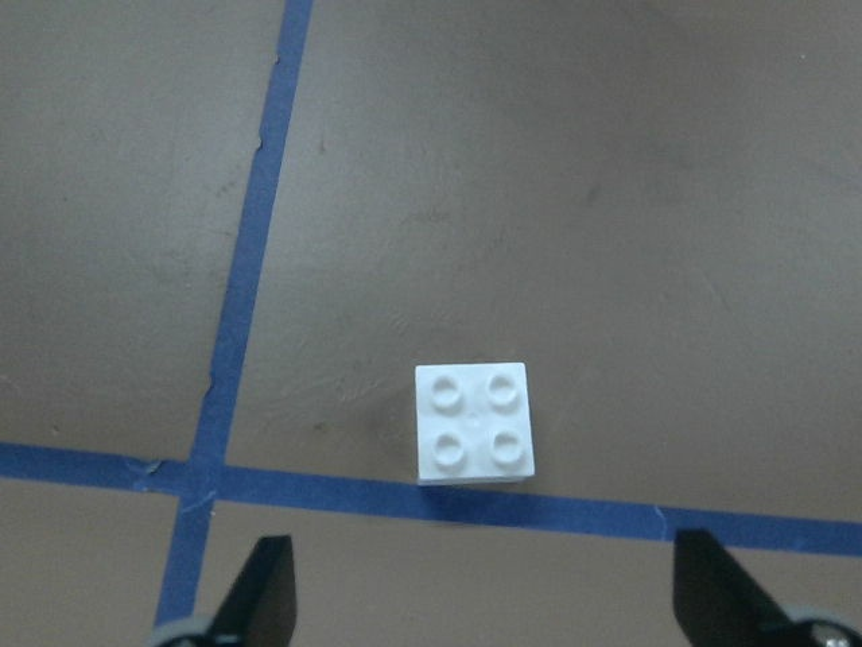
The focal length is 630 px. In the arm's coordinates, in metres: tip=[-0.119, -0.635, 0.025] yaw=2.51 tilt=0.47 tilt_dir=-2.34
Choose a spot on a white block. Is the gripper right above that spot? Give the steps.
White block: at (474, 437)
Going straight down, the gripper lands at: (470, 550)
Gap right in the picture ≈ 0.000 m
Gap up in the picture ≈ 0.029 m
Picture right, in the arm's axes = (cos(yaw), sin(yaw)) = (cos(2.51), sin(2.51)) = (-0.807, 0.590)
Picture up, in the arm's axes = (-sin(yaw), cos(yaw)) = (-0.590, -0.807)
Move = gap right × picture right + gap up × picture up = 0.000 × (-0.807, 0.590) + 0.029 × (-0.590, -0.807) = (-0.017, -0.023) m
New position = tip + move = (-0.119, -0.635) + (-0.017, -0.023) = (-0.136, -0.658) m
Length of the move = √((-0.017)² + (-0.023)²) = 0.029 m
Lined up (within 0.02 m)? 0.029 ≥ 0.02, so no
